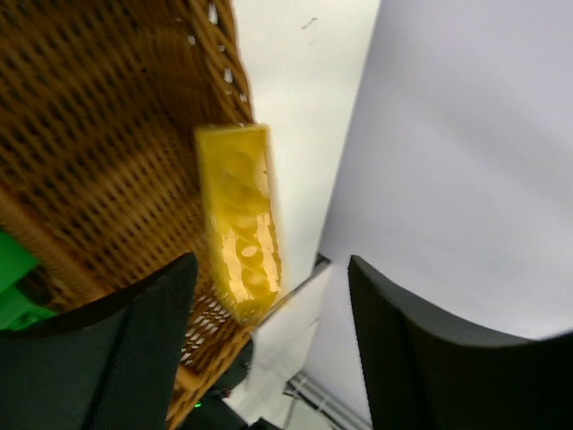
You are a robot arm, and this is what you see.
Along the tool axis, the wicker tray near (x=110, y=82) sits beyond the tool tip by 6.9 centimetres.
Centering the tool tip on the wicker tray near (x=110, y=82) calls for a sideways translation of 7.7 centimetres to the left.
